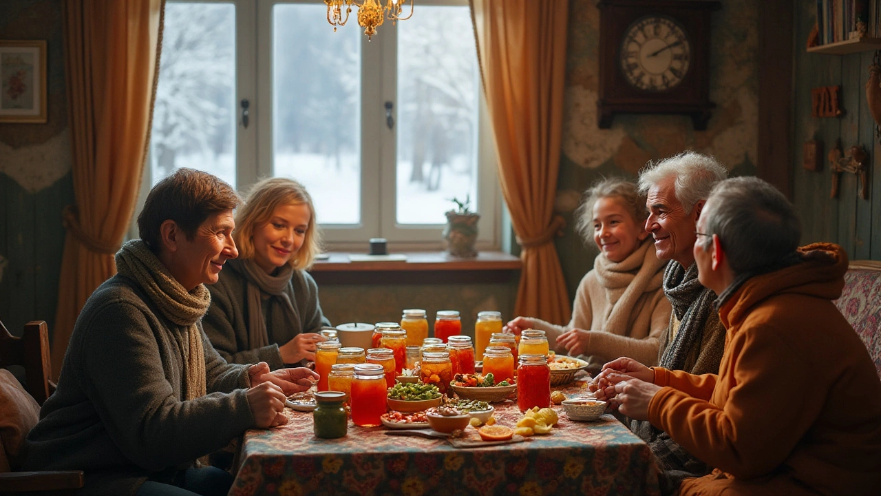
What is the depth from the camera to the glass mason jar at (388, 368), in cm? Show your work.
Edges: (387, 348), (387, 387)
Physical size across the view ≈ 10.0 cm
Size in pixels = 387 − 348 = 39 px
Focal length ≈ 790 px
Distance from the camera = focal length × physical size / size in pixels = 790 × 10.0 / 39 = 202.6 cm
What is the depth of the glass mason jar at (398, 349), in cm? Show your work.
Edges: (400, 328), (400, 375)
Physical size across the view ≈ 13.7 cm
Size in pixels = 375 − 328 = 47 px
Distance from the camera = focal length × physical size / size in pixels = 790 × 13.7 / 47 = 230.3 cm
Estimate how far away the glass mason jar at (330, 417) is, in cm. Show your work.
Edges: (330, 390), (330, 438)
Physical size across the view ≈ 10.6 cm
Size in pixels = 438 − 390 = 48 px
Distance from the camera = focal length × physical size / size in pixels = 790 × 10.6 / 48 = 174.5 cm
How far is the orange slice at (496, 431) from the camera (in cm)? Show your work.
Edges: (478, 431), (513, 434)
Physical size across the view ≈ 7.9 cm
Size in pixels = √((513 − 478)² + (434 − 431)²) = 35 px
Distance from the camera = focal length × physical size / size in pixels = 790 × 7.9 / 35 = 178.3 cm
